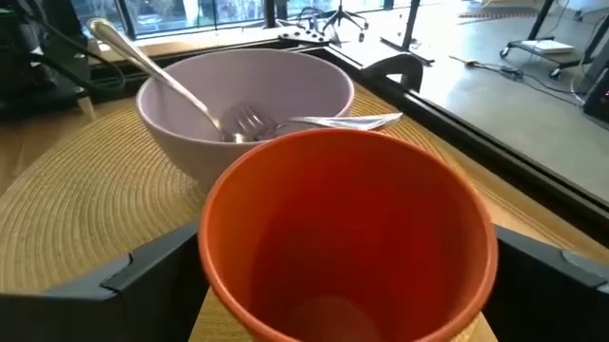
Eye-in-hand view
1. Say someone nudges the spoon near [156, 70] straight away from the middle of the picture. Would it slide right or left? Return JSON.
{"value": "left"}
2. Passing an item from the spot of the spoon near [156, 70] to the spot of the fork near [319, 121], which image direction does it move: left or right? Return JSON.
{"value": "right"}
